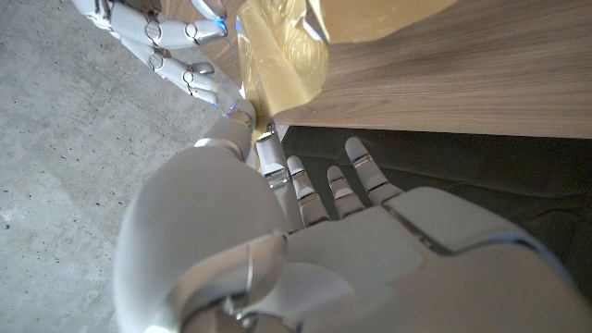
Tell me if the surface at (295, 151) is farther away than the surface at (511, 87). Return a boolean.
true

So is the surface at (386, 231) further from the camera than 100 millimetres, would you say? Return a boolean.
false

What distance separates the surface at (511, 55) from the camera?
Close to 239 millimetres.

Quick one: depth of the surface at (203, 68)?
Around 210 millimetres.

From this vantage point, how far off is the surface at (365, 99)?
About 448 millimetres from the camera.

